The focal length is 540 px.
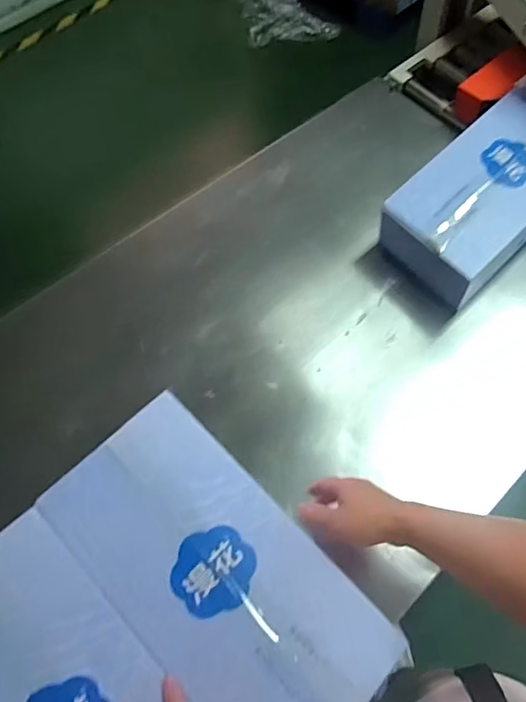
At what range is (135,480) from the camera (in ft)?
2.21

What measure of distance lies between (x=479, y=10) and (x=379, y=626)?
4.018 ft

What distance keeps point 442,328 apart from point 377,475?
0.26 m

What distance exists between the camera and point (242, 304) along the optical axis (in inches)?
34.82

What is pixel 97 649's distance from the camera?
0.61 meters

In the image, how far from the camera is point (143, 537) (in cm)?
64.4

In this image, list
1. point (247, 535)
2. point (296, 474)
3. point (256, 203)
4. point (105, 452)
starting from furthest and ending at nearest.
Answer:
point (256, 203) → point (296, 474) → point (105, 452) → point (247, 535)

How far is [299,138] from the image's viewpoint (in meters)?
0.98

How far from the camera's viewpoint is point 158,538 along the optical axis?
64.1cm

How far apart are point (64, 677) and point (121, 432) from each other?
0.812ft

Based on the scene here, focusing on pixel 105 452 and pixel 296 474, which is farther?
pixel 296 474

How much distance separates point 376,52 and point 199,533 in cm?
221.5

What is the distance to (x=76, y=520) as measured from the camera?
666mm

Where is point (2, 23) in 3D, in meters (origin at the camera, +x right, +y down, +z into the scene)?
(-1.044, -1.348, 2.330)

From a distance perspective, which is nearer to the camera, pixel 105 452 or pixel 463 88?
pixel 105 452

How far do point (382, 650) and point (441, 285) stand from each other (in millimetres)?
502

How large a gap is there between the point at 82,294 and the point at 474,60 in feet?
3.03

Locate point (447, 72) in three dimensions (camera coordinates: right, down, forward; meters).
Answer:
(0.392, -0.597, 1.064)

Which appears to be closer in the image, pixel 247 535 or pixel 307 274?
pixel 247 535

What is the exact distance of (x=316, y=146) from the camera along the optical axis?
993mm

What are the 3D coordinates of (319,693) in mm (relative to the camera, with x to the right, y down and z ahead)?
(60, 337, 560)

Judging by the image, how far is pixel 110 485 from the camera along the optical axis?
67.7 centimetres

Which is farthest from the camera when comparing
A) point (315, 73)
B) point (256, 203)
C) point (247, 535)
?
point (315, 73)
